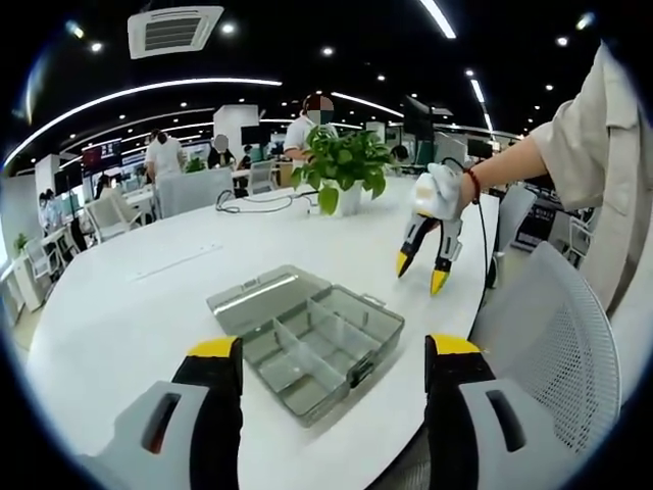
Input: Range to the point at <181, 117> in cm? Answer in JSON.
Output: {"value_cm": 413.6}
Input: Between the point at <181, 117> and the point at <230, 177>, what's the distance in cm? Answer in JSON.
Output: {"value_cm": 565.4}
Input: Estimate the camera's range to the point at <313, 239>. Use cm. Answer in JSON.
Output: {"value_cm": 56.1}
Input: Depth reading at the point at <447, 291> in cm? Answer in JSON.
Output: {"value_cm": 34.2}
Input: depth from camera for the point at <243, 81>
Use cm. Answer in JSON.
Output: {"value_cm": 320.8}
